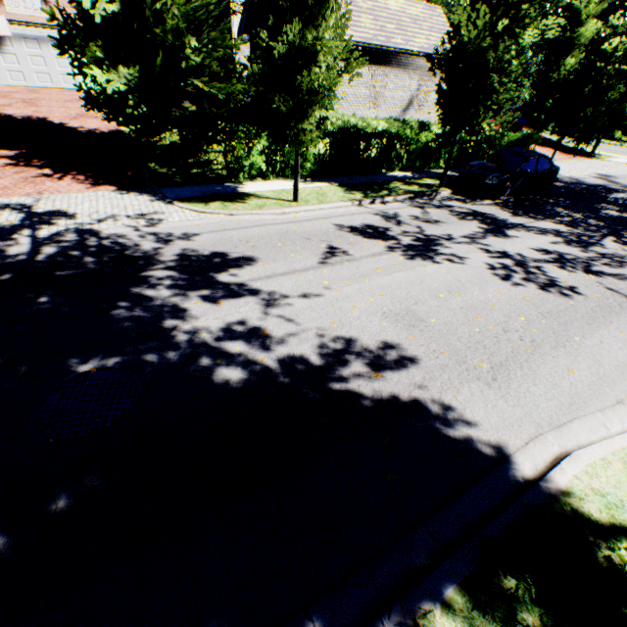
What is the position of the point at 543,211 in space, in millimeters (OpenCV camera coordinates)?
(8954, -3990, 12219)

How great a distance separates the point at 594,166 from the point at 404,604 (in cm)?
2937

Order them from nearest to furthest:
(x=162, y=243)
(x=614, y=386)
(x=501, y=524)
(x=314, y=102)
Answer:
(x=501, y=524) → (x=614, y=386) → (x=162, y=243) → (x=314, y=102)

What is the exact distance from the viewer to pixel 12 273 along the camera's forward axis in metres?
6.07

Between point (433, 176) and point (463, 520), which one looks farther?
point (433, 176)

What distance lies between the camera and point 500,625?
8.21ft

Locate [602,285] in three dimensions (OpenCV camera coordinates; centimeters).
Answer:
(694, -67, 751)

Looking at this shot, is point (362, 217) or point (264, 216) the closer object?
point (264, 216)

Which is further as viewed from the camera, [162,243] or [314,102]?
[314,102]

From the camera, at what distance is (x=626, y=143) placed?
1426 inches

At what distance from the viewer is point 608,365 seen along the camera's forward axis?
5219 millimetres

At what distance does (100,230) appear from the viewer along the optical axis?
7.83 meters

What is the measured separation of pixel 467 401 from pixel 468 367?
71 cm

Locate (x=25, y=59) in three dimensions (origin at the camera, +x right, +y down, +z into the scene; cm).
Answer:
(-1952, -1726, 2128)

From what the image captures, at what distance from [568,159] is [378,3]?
59.0 feet

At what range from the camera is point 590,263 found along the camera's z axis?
8539mm

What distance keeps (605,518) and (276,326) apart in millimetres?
4638

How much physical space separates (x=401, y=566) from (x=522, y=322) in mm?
4979

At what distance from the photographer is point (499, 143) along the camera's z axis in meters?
17.7

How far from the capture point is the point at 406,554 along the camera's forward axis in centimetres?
293

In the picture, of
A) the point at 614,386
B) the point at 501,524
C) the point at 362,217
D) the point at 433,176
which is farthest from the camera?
the point at 433,176

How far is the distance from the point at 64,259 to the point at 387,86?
17.4 metres

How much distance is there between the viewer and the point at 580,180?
17.4 meters
